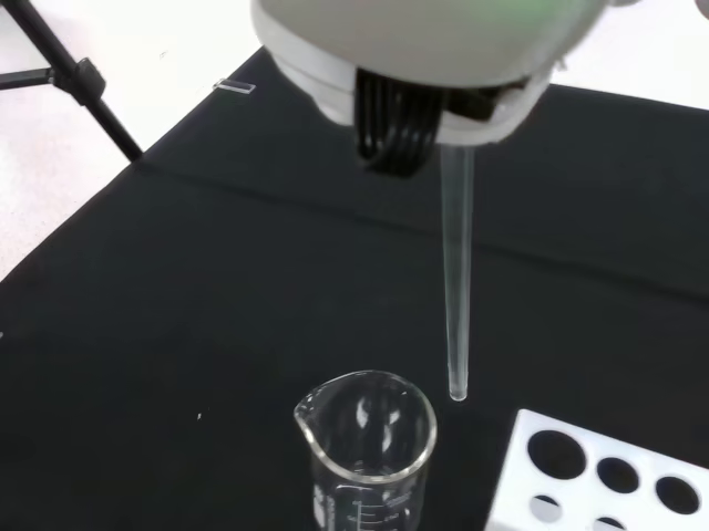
In this picture, how far from the camera is the white test tube rack at (605, 476)? In inches, please. 13.6 inches
